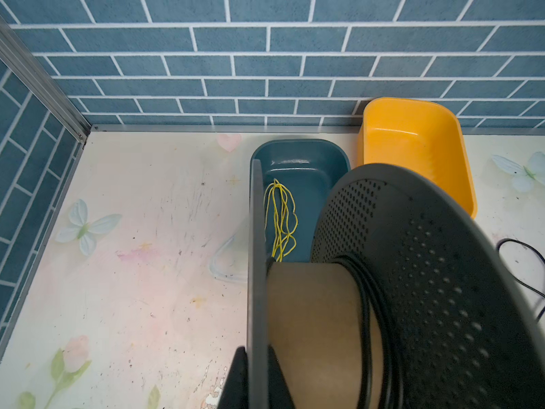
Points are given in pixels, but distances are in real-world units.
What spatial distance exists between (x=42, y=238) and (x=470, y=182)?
0.78 m

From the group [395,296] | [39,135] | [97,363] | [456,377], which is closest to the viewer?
[456,377]

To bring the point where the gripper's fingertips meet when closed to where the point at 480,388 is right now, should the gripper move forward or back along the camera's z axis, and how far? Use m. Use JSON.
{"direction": "back", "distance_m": 0.023}

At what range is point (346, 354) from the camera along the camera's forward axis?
96 millimetres

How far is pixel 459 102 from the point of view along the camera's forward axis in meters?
0.51

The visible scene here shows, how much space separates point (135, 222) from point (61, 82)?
314mm

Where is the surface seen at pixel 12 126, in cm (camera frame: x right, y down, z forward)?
(-46.6, -13.2, 38.3)

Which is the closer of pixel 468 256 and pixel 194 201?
pixel 468 256

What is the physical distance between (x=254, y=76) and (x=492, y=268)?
0.46m

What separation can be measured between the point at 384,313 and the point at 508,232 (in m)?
0.48

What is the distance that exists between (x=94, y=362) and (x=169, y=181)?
0.991 feet

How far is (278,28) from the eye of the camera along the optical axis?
38.5 cm

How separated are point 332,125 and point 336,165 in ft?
0.54

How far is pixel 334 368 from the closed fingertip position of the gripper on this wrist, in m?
0.04

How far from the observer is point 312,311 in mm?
103

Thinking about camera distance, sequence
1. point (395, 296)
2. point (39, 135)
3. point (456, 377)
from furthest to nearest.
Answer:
point (39, 135)
point (395, 296)
point (456, 377)

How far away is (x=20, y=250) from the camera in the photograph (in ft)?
1.25

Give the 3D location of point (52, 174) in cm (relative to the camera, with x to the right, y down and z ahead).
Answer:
(-47.1, -6.1, 45.5)

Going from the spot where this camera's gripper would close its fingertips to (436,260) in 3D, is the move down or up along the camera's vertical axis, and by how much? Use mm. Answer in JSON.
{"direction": "up", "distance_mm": 40}

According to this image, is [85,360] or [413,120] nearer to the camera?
[85,360]

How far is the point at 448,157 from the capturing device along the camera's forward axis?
0.44 metres

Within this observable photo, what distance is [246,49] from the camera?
409 mm

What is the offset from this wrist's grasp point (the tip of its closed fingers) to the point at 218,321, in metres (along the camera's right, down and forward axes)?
(-0.075, 0.111, 0.248)

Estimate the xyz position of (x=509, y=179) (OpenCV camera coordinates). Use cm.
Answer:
(44.5, -4.3, 48.2)

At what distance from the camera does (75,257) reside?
0.37 meters

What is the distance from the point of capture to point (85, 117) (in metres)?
0.52

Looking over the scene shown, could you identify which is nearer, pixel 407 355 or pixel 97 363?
pixel 407 355
